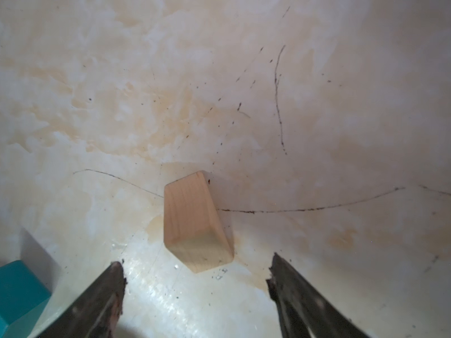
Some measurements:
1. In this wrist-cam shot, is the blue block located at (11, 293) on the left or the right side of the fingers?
left
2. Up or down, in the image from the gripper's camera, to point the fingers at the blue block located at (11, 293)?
down
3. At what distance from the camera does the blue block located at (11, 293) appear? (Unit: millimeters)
134
